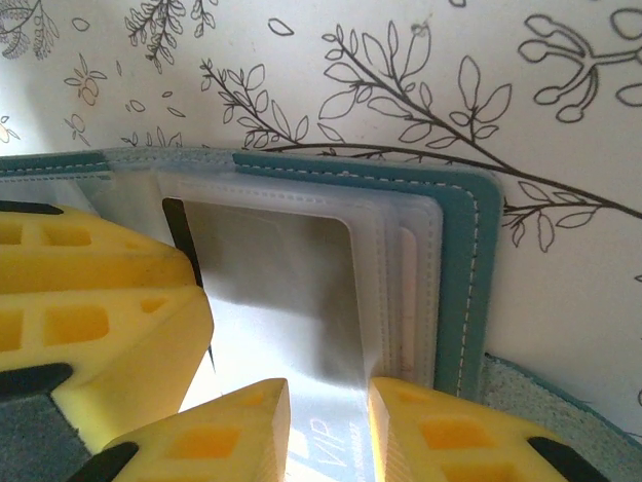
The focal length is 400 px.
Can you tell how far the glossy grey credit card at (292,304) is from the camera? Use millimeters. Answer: 97 millimeters
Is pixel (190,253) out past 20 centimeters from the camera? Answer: no
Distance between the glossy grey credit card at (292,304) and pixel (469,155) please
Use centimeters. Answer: 5.3 centimeters
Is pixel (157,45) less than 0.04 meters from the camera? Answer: no
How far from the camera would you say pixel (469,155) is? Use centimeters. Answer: 6.8 centimeters
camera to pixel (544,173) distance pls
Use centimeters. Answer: 6.4 centimeters
